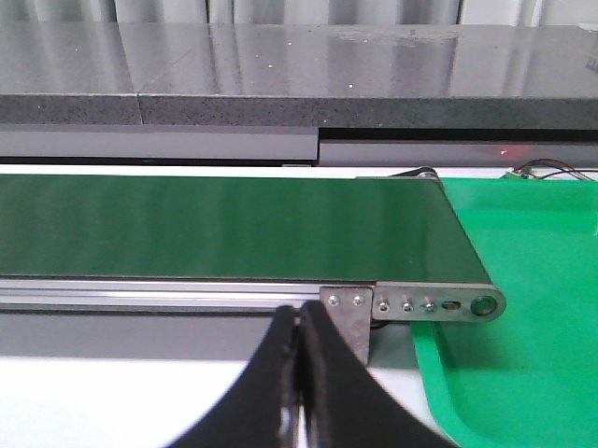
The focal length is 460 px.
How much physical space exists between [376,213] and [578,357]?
6.77 inches

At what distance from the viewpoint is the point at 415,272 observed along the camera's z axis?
298 millimetres

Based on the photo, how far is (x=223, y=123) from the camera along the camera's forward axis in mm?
571

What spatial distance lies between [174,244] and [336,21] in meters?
0.926

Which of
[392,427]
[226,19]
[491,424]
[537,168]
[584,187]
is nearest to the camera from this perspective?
[392,427]

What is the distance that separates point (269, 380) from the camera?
0.259 feet

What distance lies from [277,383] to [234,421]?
0.040 feet

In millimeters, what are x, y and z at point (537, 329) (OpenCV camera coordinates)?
(180, 87, 347)

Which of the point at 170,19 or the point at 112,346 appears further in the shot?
the point at 170,19

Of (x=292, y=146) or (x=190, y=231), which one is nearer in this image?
(x=190, y=231)

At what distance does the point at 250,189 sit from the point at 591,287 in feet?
0.984

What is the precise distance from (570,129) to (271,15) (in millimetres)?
738

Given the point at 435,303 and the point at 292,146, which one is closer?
the point at 435,303

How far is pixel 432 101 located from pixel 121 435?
46.9 cm

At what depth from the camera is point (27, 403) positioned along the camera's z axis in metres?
0.293

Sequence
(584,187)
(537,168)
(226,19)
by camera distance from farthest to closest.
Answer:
(226,19) > (537,168) > (584,187)

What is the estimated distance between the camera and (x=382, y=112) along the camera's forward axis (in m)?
0.562

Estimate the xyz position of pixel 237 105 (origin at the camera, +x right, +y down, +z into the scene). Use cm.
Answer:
(-7.1, -13.1, 55.9)

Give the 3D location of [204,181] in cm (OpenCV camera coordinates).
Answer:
(-8.2, -2.8, 41.1)

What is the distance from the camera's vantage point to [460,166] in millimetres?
611

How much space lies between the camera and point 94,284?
29.3 centimetres

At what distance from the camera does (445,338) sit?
1.110 ft

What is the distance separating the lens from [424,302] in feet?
0.941
